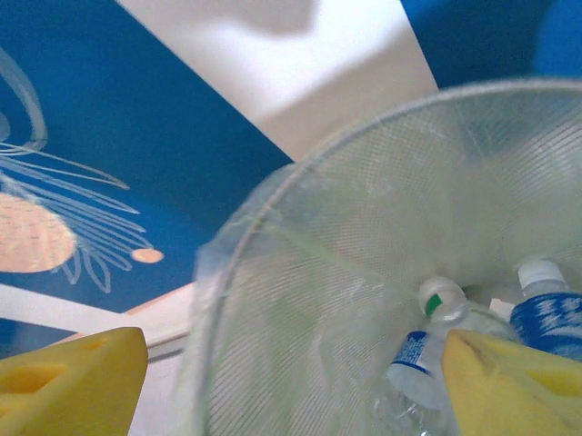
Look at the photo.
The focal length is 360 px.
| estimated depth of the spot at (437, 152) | 21.6 centimeters |
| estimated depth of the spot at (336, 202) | 24.2 centimeters |
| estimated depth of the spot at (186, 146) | 28.1 centimeters |
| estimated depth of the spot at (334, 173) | 22.9 centimeters |
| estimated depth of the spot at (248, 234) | 22.5 centimeters |
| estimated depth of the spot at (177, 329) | 64.0 centimeters |
